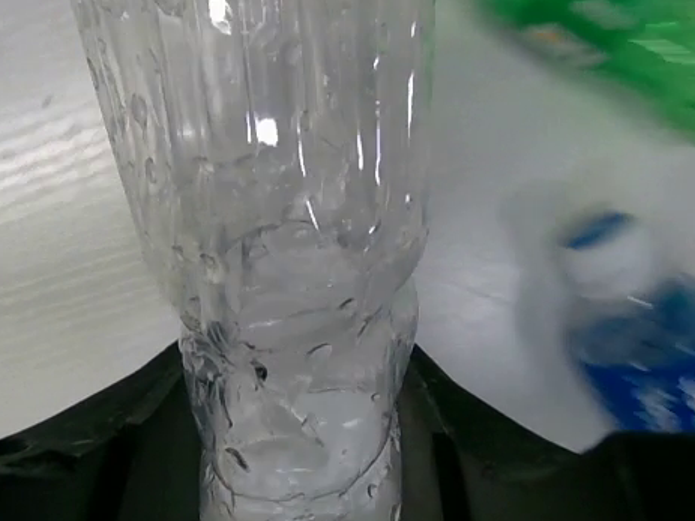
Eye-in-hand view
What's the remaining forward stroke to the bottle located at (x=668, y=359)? 3.4 cm
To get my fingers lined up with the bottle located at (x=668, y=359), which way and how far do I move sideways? 13.3 cm to the right
